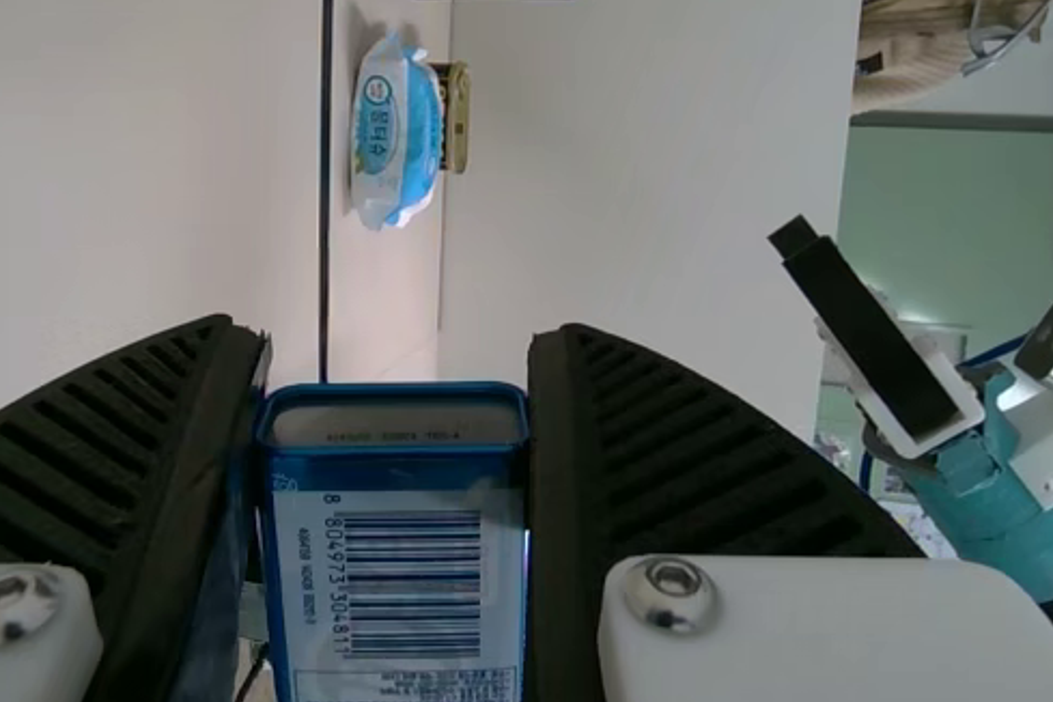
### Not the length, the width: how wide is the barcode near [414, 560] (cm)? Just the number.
1.8

